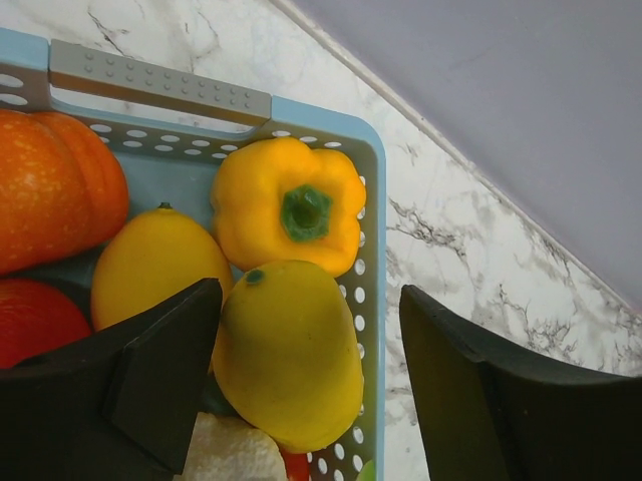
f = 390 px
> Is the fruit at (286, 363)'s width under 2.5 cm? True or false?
false
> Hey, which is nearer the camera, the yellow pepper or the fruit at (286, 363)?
fruit
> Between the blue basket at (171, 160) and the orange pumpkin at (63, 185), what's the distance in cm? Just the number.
9.2
